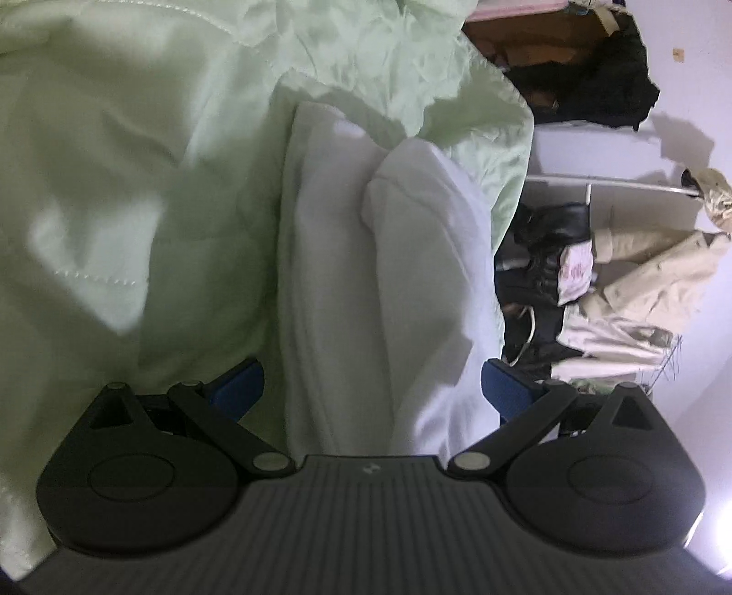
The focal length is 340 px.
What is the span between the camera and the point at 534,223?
3.900 feet

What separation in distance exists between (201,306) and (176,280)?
0.015 meters

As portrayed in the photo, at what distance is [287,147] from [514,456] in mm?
142

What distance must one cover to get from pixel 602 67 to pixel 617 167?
0.635 metres

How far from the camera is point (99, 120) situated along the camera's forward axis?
0.061m

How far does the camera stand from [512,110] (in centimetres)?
38.9

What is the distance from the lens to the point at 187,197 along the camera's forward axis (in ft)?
0.318

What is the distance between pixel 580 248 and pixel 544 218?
0.203 meters

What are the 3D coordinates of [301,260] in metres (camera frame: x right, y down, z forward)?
(-0.024, -0.009, 0.121)

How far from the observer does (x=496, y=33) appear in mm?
747

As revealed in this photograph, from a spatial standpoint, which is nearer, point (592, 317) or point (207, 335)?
point (207, 335)

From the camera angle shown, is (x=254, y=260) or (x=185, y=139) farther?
(x=254, y=260)

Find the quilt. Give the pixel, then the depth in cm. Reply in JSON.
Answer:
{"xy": [114, 182], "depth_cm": 7.0}

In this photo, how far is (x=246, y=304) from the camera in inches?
5.11

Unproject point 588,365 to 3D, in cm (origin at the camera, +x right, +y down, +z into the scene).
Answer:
(107.1, 38.7, 139.4)

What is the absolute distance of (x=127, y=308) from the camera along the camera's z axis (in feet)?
0.258

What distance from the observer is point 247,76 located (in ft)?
0.363

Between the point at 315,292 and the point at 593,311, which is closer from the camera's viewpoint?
the point at 315,292
